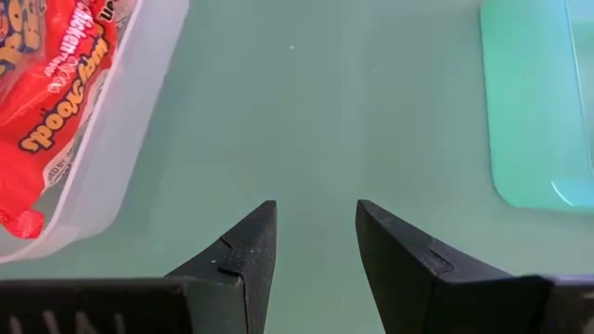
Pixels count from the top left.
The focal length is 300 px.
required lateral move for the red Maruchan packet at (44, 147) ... Left
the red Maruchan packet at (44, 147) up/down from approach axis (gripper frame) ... Up by 2.4 cm
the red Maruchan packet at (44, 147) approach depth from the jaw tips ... 0.9 cm
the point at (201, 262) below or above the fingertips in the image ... Below
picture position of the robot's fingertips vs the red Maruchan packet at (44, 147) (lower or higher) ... Lower
